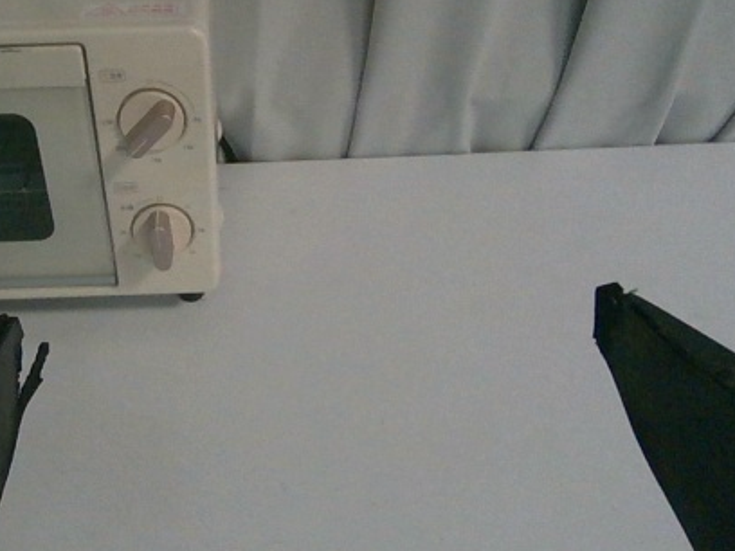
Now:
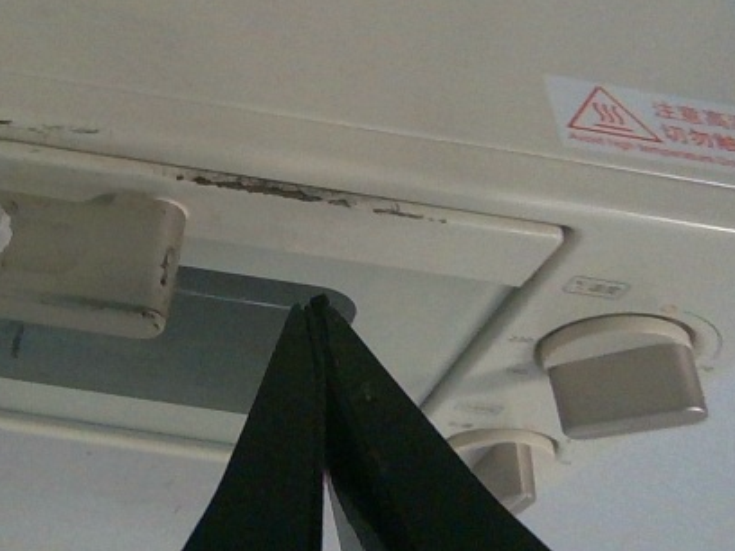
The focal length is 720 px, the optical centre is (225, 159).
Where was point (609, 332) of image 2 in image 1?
[133, 101]
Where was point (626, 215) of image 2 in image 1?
[97, 32]
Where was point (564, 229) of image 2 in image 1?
[79, 44]
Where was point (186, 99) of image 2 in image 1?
out of view
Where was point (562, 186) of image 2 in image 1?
[73, 28]
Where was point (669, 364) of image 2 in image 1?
[162, 107]
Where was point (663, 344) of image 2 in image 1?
[159, 101]
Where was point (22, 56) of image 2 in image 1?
out of view
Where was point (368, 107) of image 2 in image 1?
[2, 21]
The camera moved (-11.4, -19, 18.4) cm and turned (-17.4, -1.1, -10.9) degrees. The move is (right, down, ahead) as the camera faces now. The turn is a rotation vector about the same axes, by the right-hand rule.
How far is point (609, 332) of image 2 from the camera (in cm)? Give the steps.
Match in image 1: (133, 101)
Lens distortion: small
Without the rotation = (133, 101) rotated by (17.4, 1.1, 10.9) degrees = (176, -147)
Shift in y = -147 - 332 = -479 px
Pixels from centre = -147 - 159 = -306 px
Depth = (focal length * move down - pixels from centre * move ahead) / shift = (720 * (-19) - (-306) * 18.4) / (-479) = (-13680 - (-5630.4)) / (-479) = -8049.6 / (-479) = 16.8 cm
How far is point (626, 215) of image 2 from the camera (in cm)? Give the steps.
Match in image 1: (97, 32)
Lens distortion: small
Without the rotation = (97, 32) rotated by (17.4, 1.1, 10.9) degrees = (149, -236)
Shift in x = 149 - 626 = -477 px
Pixels from centre = 149 - 225 = -76 px
Depth = (focal length * move right - pixels from centre * move ahead) / shift = (720 * (-11.4) - (-76) * 18.4) / (-477) = (-8208 - (-1398.4)) / (-477) = -6809.6 / (-477) = 14.3 cm
